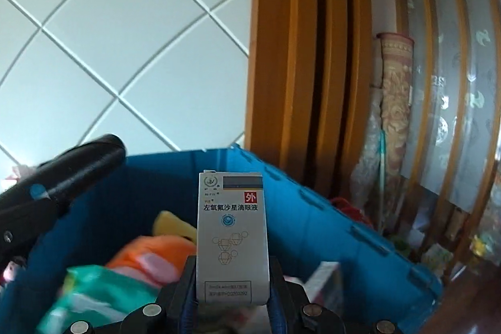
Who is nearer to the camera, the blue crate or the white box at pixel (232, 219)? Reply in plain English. Between the white box at pixel (232, 219) and the blue crate, the nearer to the camera turns out to be the white box.
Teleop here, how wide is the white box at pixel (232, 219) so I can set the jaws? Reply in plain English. The true width of the white box at pixel (232, 219) is 3.0 cm.
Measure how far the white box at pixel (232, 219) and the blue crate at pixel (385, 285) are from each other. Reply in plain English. The 3D distance between the white box at pixel (232, 219) and the blue crate at pixel (385, 285) comes to 22.8 cm.
